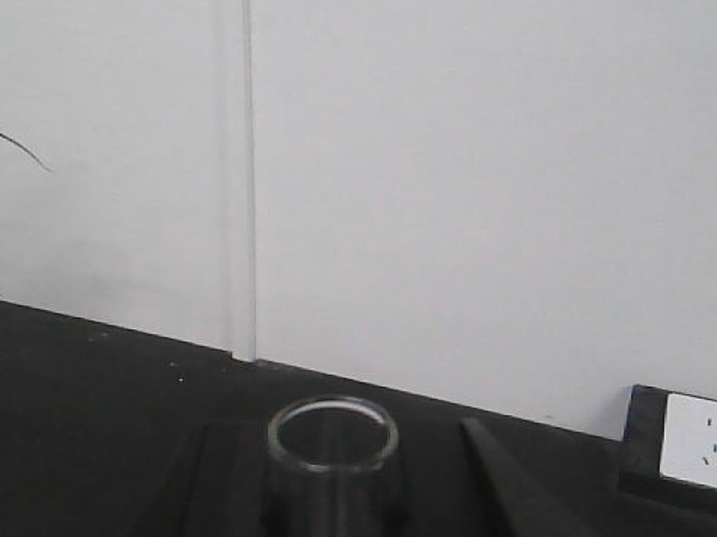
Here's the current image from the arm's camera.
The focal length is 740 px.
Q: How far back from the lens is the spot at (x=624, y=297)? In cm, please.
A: 72.4
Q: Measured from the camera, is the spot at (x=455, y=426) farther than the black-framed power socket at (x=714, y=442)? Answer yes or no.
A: No
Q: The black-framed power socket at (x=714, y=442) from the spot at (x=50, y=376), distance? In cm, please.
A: 69.0
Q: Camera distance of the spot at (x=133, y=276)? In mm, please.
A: 937
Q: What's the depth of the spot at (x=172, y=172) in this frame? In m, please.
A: 0.863
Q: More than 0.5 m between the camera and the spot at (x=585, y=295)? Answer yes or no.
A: Yes
